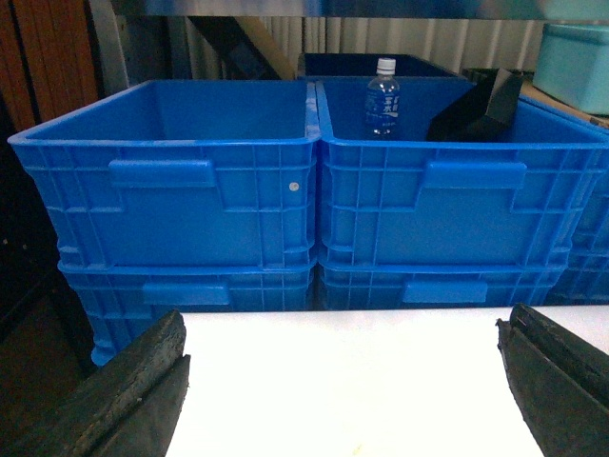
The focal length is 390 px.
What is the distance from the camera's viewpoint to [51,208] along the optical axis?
16.43 inches

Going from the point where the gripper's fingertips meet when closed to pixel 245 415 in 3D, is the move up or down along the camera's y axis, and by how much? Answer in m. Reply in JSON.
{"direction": "down", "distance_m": 0.145}

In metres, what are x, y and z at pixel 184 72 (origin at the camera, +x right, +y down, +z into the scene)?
(-0.341, -0.434, 1.004)

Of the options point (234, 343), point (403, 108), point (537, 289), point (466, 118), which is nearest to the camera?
point (234, 343)

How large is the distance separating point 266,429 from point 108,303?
27.4cm

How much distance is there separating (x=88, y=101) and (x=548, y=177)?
791 mm

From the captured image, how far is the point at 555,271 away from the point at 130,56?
2.432 feet

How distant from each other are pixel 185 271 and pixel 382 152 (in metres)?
0.262

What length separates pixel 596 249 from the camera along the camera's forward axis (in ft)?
1.658

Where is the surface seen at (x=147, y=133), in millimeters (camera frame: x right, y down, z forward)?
(-302, -189, 697)

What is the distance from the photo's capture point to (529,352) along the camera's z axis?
0.284 ft

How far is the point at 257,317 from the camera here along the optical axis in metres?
0.468

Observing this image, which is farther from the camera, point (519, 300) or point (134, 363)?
point (519, 300)

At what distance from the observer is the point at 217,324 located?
0.457m

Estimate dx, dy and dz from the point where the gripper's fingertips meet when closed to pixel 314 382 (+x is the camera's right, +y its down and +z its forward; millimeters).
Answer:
(-8, 126, 290)

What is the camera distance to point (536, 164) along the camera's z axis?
0.403 metres

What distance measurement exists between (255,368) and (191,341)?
0.280 feet

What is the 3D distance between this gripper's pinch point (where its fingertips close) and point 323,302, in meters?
0.428

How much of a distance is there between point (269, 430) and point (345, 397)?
0.080 meters

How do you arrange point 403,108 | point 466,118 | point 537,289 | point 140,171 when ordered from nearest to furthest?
point 140,171 < point 537,289 < point 466,118 < point 403,108

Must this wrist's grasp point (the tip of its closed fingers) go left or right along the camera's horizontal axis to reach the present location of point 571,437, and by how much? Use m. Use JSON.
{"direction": "right", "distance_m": 0.042}

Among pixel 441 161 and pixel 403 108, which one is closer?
pixel 441 161

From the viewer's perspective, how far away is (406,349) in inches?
16.81

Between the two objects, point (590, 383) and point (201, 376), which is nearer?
point (590, 383)

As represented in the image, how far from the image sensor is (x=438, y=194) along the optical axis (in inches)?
16.55

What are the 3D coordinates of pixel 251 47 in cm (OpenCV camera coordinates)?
(-18.5, -56.8, 113.8)

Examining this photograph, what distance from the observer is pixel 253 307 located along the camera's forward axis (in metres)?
0.493
